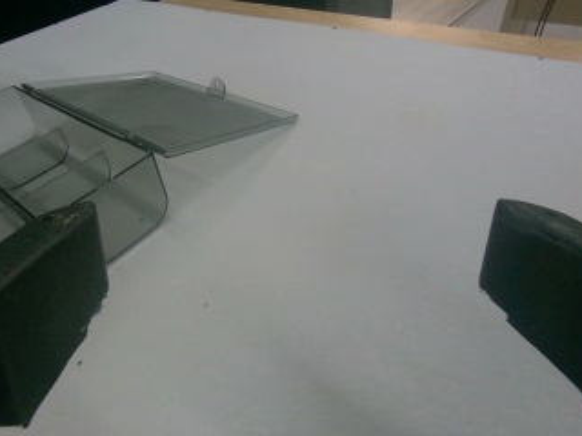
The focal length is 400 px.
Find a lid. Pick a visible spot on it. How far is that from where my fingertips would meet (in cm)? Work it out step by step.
Where the fingertips would meet: pixel (295, 248), depth ~ 11.2 cm
Lid: pixel (170, 115), depth ~ 32.8 cm
Forward = object depth - fingertip depth = 32.8 - 11.2 = 21.6 cm
Right of the fingertips ~ -8.7 cm
Down from the fingertips ~ -9.5 cm
Straight-line distance = sqrt(forward**2 + right**2 + down**2) = sqrt(21.6**2 + (-8.7)**2 + (-9.5)**2) = 25.1 cm
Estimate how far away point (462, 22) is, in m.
2.163
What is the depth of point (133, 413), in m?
0.155
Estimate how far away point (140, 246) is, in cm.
22.2
